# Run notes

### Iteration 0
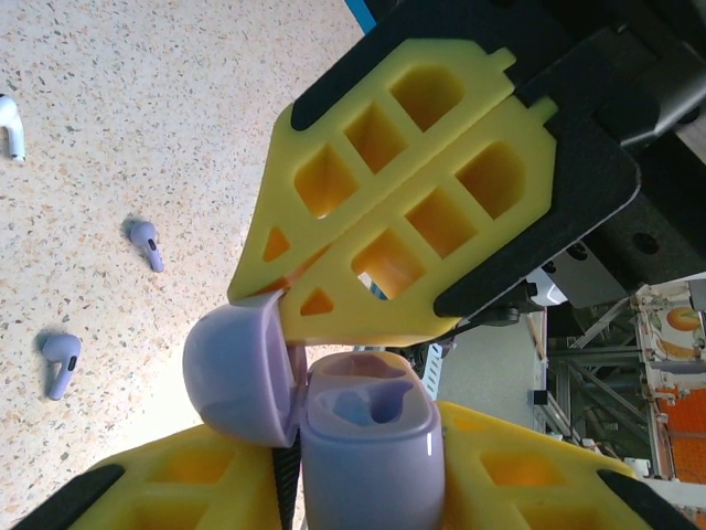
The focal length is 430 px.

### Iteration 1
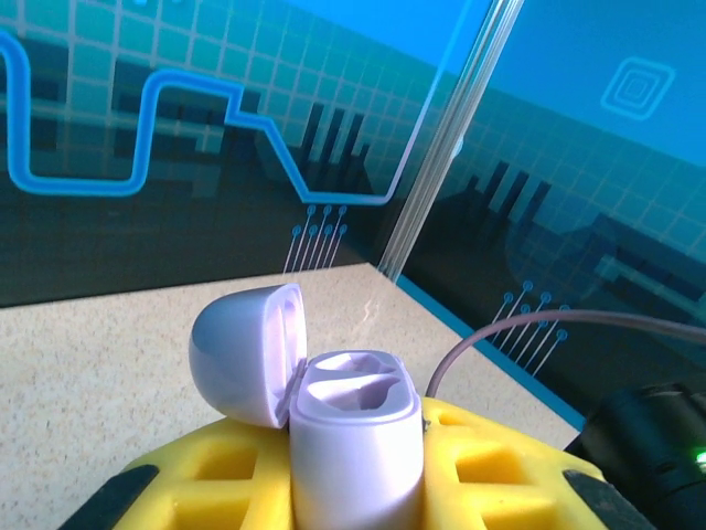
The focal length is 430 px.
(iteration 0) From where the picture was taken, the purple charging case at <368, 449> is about 0.058 m away.
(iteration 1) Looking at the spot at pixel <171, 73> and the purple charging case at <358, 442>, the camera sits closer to the purple charging case at <358, 442>.
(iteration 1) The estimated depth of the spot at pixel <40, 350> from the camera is 0.450 m.
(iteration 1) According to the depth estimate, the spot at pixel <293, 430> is 0.060 m from the camera.
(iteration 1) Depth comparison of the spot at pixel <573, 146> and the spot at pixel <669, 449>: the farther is the spot at pixel <573, 146>.
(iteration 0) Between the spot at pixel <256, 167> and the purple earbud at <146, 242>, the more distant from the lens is the spot at pixel <256, 167>.
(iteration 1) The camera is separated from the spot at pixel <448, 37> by 0.719 m.
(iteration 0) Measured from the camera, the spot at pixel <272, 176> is 0.078 m away.
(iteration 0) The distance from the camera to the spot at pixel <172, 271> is 0.286 m.
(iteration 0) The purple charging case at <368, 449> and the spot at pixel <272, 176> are 0.049 m apart.
